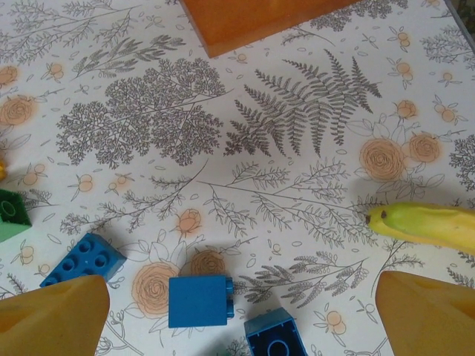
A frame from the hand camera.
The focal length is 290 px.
Assuming camera axes x right, y down, z forward, what's the position vector of the banana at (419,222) with respect to the gripper fingertips, in metres?
Answer: (0.117, -0.006, 0.095)
